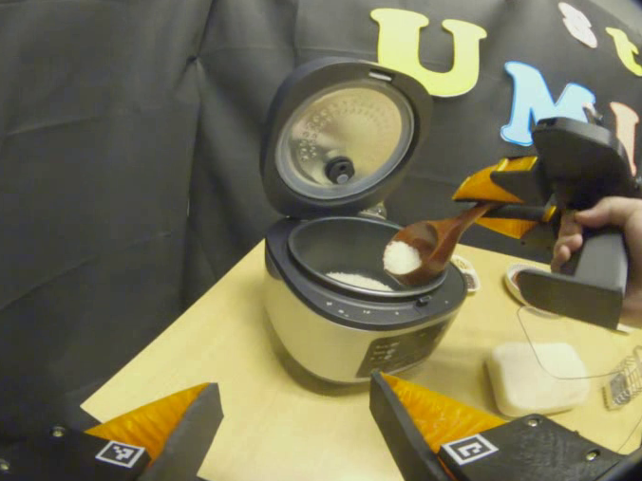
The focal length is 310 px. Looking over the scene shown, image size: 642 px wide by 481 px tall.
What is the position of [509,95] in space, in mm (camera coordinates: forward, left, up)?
(686, -586, 490)

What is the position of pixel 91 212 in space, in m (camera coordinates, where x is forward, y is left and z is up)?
(0.621, 0.593, 0.081)

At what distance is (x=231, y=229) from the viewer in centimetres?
104.0

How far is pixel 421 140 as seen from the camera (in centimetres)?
41.4

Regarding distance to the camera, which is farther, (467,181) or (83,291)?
(83,291)

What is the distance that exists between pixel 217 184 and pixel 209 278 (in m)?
0.44

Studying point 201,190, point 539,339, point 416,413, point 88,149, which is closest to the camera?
point 416,413

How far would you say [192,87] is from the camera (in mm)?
779

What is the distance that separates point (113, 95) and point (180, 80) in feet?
0.80

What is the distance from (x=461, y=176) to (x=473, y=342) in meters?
0.59

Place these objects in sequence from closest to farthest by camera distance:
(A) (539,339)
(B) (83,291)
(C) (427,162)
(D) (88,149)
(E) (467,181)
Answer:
1. (E) (467,181)
2. (A) (539,339)
3. (D) (88,149)
4. (B) (83,291)
5. (C) (427,162)

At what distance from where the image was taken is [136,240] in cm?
77.8

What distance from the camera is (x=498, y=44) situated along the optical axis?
60.8 cm

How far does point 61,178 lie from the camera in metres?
0.51

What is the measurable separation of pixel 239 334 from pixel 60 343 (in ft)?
2.16

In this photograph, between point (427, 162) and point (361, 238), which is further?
point (427, 162)

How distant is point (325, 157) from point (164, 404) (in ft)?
1.25

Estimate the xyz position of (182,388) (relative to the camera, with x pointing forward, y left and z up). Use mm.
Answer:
(298, 162, -206)

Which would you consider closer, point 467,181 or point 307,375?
point 467,181

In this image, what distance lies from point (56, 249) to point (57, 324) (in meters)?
0.25

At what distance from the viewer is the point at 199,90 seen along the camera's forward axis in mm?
809

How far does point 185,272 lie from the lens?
1.02 m

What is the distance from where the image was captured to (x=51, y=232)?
52.5 cm
